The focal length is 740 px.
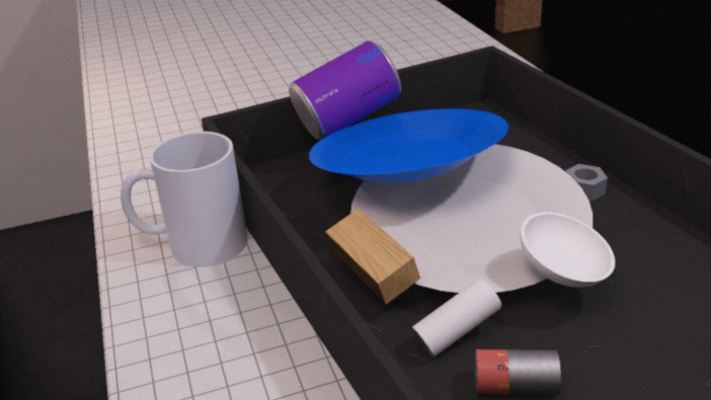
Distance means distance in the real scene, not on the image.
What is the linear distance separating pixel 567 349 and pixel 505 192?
0.199 m

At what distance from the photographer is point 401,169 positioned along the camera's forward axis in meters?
0.739

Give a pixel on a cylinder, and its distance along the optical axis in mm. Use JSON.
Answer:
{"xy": [457, 317], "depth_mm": 598}

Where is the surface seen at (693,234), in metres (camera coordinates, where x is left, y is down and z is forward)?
(-0.332, 0.034, 0.730)

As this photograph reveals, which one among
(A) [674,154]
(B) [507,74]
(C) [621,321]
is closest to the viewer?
(C) [621,321]

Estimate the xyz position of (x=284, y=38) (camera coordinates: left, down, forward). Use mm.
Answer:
(121, -274, 1258)

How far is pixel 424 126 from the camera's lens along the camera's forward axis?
2.744 ft

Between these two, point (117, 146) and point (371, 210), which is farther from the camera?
point (117, 146)

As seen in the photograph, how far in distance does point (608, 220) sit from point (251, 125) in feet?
1.344

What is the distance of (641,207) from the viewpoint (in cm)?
77.4

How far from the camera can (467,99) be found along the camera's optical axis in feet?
3.268

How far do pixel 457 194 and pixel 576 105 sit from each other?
0.202 m

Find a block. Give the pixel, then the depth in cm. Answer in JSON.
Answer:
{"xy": [373, 255], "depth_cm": 63.8}

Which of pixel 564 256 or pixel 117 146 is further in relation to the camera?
pixel 117 146

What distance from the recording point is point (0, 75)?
1.989 meters

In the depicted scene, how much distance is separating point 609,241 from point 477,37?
576mm

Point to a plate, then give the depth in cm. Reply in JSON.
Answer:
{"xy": [473, 217], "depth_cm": 73.2}

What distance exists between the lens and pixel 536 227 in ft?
2.160

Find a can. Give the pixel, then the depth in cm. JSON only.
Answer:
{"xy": [345, 89], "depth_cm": 80.7}

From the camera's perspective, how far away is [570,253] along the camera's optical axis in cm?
65.6

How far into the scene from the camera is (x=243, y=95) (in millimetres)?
1072
